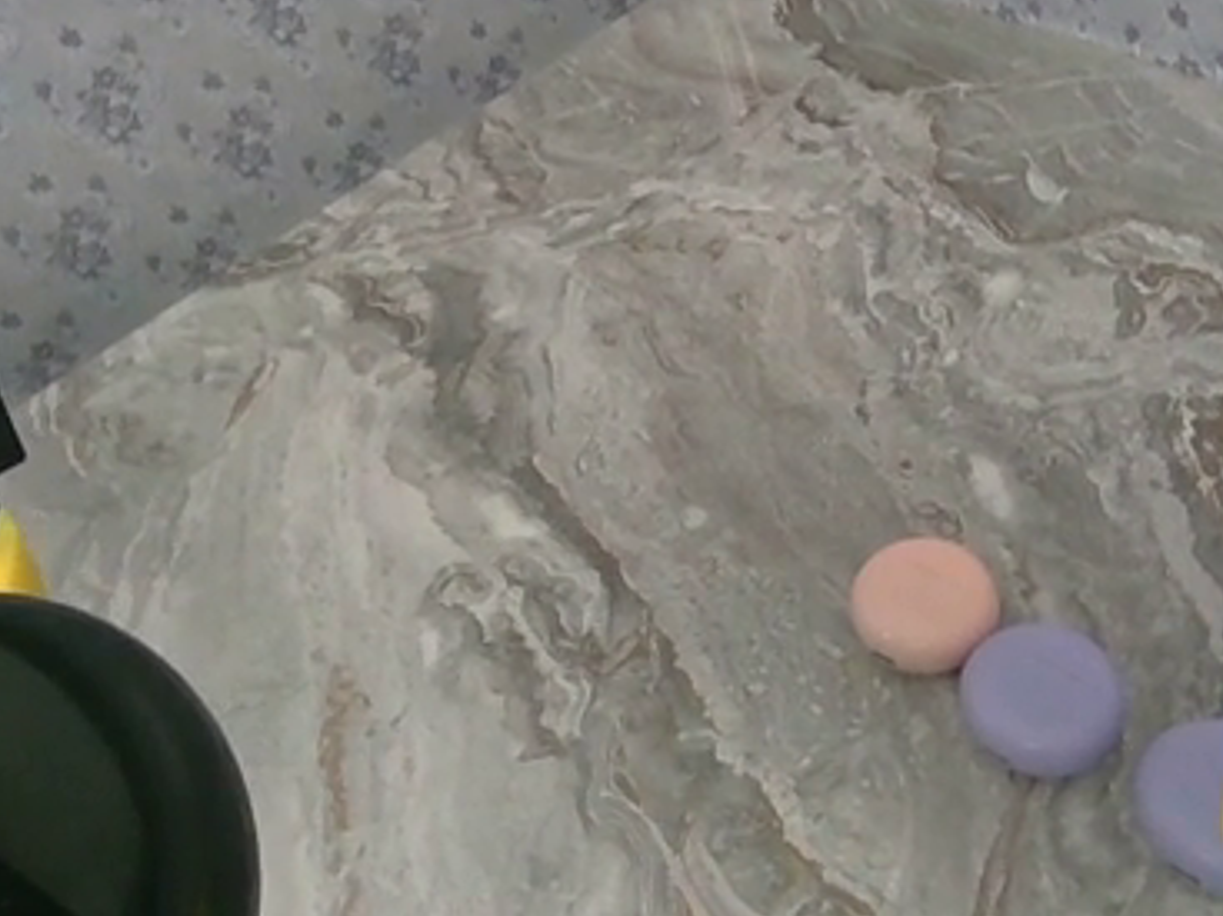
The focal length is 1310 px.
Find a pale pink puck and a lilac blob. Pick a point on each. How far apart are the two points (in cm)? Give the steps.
Pale pink puck: pixel (924, 601), depth ≈ 43.8 cm
Lilac blob: pixel (1044, 701), depth ≈ 40.0 cm
Difference across the image ≈ 3.5 cm
Depth difference = 43.8 - 40.0 = 3.8 cm
Straight-line distance = √(difference across the image² + depth difference²) = √(3.5² + 3.8²) = 5.2 cm
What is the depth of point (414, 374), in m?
0.640
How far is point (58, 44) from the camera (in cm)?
72.6
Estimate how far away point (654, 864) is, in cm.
41.7
